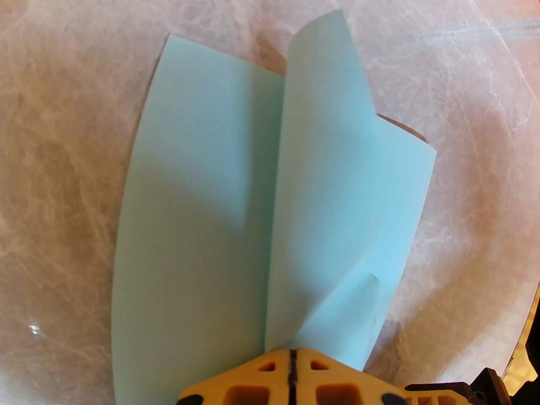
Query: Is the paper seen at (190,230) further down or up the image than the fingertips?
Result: In the image, the paper seen at (190,230) appears further up.
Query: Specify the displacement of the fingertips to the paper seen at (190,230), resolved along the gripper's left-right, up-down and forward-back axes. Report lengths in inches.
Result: 1 inch to the left, then 2 inches up, then 0 inches back.
